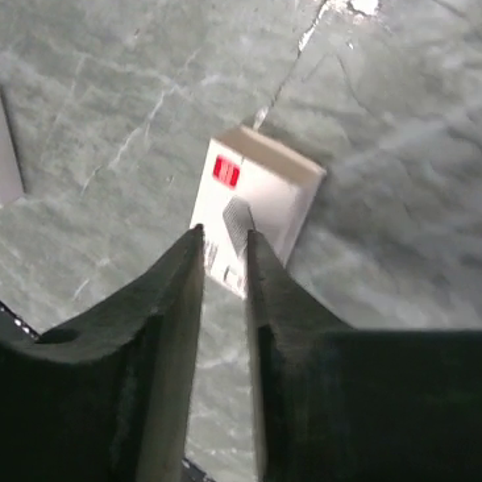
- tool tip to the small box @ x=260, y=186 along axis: 0.5 inches
